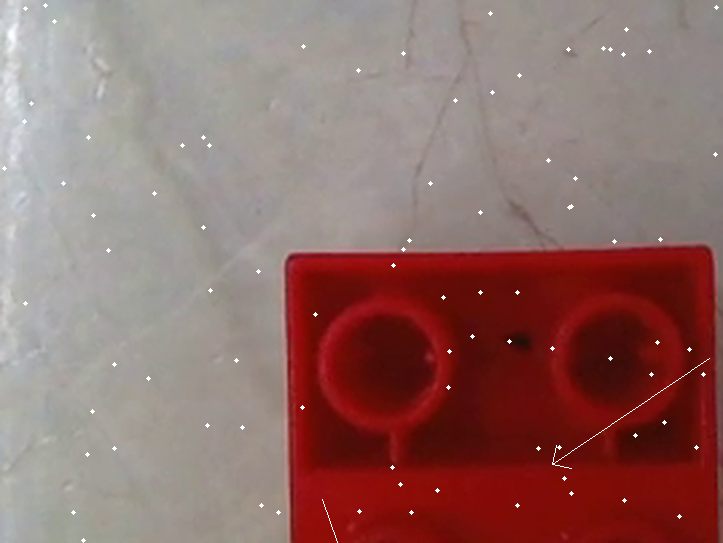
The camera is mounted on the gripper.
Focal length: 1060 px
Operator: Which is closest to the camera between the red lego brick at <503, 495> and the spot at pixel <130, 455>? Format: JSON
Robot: {"result": "red lego brick at <503, 495>"}
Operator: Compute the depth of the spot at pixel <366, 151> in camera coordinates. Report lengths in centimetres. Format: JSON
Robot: {"result_cm": 9.6}
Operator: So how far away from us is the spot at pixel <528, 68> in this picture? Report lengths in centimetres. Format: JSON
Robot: {"result_cm": 9.4}
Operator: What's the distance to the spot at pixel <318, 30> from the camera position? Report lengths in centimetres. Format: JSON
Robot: {"result_cm": 9.7}
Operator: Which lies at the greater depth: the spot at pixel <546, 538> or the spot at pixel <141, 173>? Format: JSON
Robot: {"result": "spot at pixel <141, 173>"}
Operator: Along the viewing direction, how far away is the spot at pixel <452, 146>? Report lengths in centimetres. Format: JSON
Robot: {"result_cm": 9.5}
